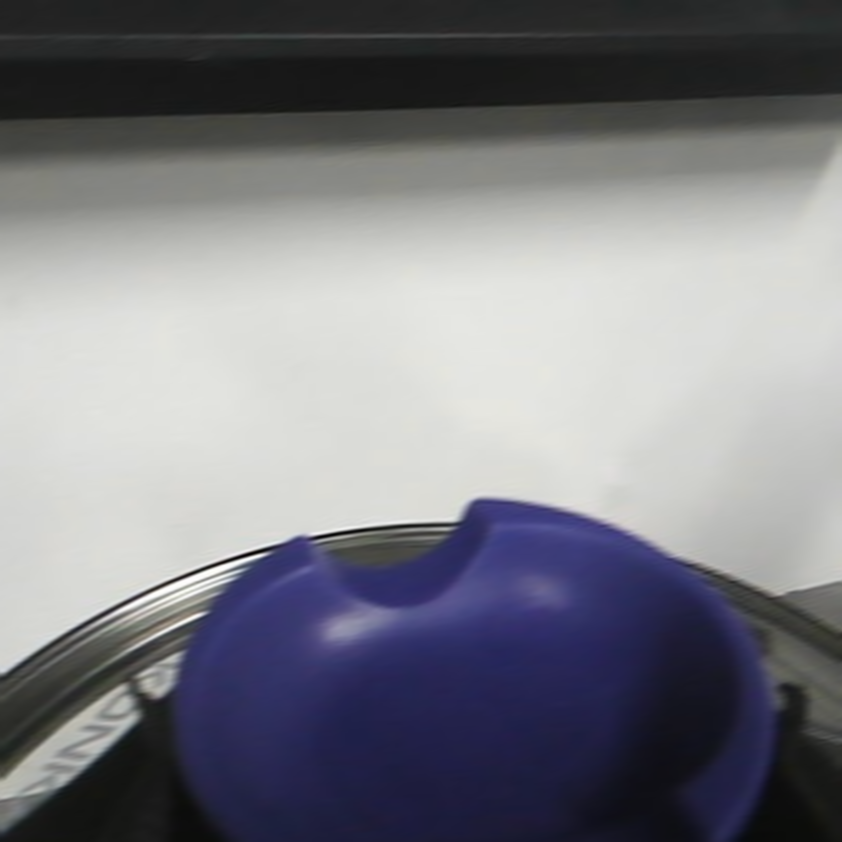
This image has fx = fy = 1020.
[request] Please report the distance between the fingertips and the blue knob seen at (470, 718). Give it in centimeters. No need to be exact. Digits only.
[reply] 1
